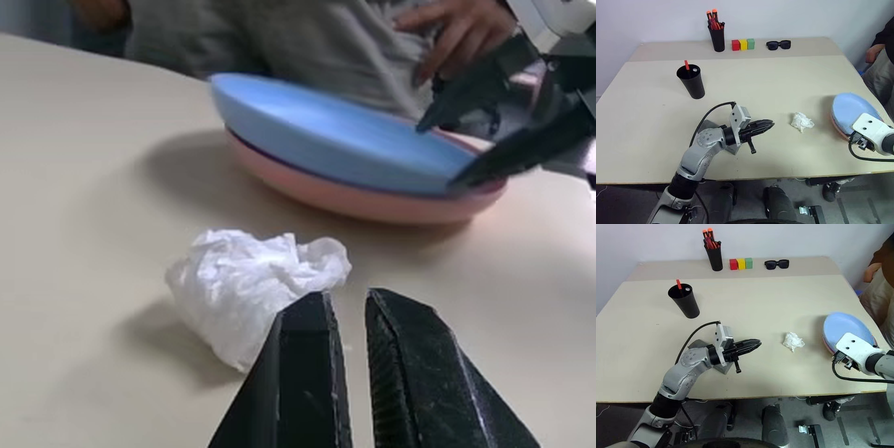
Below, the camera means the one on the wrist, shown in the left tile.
the spot at pixel x=257, y=141 vs the spot at pixel x=535, y=227, which is further away
the spot at pixel x=535, y=227
the spot at pixel x=187, y=363 vs the salmon pink plate near x=357, y=200, which is further away
the salmon pink plate near x=357, y=200
the spot at pixel x=144, y=149 vs the spot at pixel x=161, y=340, which is further away
the spot at pixel x=144, y=149
Measure the straight-line distance from the spot at pixel x=257, y=141 to the salmon pink plate near x=357, y=200.
6.3 cm
The spot at pixel x=36, y=442 is how far from the spot at pixel x=187, y=363?
6.4 cm
What's the z-distance of the spot at pixel x=36, y=442 from the camera?
20.2 cm
Tell me the distance from the camera to the spot at pixel x=113, y=424.
21.3 cm
